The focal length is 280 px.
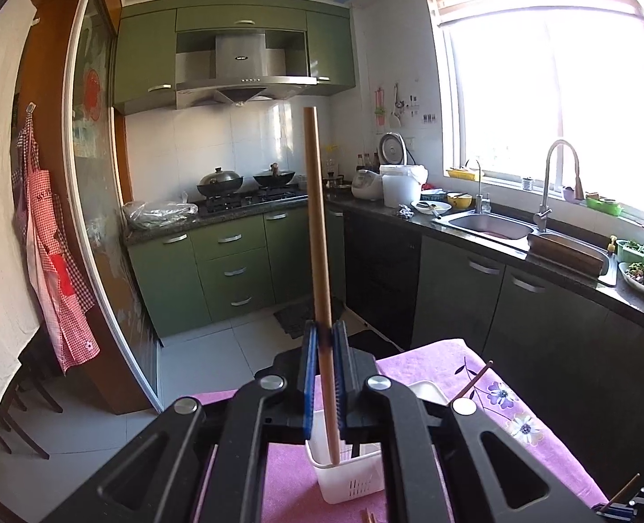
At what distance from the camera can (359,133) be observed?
1.986 metres

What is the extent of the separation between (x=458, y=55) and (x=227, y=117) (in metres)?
1.719

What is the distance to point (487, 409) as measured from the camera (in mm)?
350

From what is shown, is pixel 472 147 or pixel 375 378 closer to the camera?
pixel 375 378

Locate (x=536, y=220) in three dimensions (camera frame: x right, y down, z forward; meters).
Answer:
(0.905, -0.173, 0.890)

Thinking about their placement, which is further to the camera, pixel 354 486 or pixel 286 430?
pixel 354 486

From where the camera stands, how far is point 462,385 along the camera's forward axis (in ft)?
1.359

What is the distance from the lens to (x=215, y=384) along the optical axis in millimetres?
1324

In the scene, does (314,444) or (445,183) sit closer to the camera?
(314,444)

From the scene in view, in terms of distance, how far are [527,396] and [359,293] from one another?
1137 millimetres

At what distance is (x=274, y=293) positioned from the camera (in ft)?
6.205

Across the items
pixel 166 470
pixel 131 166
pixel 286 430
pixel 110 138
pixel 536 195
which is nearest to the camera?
pixel 166 470

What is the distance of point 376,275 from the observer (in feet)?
4.815

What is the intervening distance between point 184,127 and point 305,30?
115.5cm

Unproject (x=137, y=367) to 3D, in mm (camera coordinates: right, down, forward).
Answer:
(-854, 489, 990)

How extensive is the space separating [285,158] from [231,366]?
1640 mm

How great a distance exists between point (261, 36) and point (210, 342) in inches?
85.78

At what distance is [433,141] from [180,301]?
1.887m

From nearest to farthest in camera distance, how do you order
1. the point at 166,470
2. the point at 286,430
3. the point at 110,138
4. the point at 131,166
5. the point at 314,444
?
the point at 166,470
the point at 286,430
the point at 314,444
the point at 110,138
the point at 131,166

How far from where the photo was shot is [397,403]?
0.067 metres

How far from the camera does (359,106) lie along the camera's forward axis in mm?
1892

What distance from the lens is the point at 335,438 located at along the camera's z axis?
13.1cm

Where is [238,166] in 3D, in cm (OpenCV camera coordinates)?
(-64.8, -73.7, 198.4)
